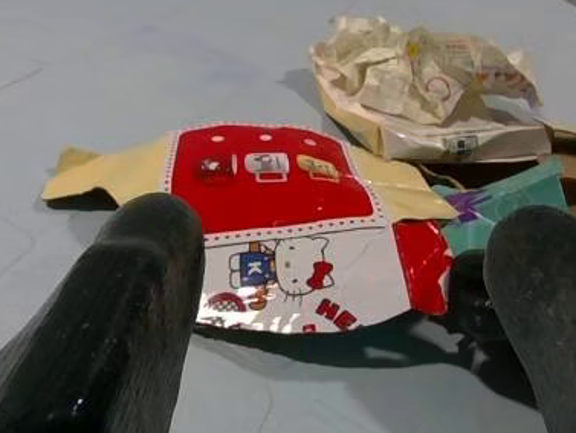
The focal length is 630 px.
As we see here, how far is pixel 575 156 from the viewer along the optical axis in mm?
301

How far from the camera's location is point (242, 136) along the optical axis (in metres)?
0.28

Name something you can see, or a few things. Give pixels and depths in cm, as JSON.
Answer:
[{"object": "flattened carton", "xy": [291, 218], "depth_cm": 23.6}]

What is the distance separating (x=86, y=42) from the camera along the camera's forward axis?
42.3 cm

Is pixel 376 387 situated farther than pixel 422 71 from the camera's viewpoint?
No

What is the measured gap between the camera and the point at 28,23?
0.44 m

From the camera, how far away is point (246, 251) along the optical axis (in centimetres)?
22.7

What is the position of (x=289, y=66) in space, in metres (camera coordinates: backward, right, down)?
(-0.432, 0.002, -0.106)

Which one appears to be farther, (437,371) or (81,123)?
(81,123)

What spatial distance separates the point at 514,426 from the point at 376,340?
5.4 cm

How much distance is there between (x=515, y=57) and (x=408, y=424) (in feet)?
0.89

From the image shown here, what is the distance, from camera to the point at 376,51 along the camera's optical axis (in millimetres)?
383

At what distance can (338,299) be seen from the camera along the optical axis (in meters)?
0.21

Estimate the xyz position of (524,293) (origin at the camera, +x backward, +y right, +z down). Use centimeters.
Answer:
(-9.2, 3.5, 1.1)

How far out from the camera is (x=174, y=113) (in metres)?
0.35

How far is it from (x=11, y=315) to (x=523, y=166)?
0.800 feet

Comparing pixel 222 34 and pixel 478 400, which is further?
pixel 222 34

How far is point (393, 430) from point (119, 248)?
146mm
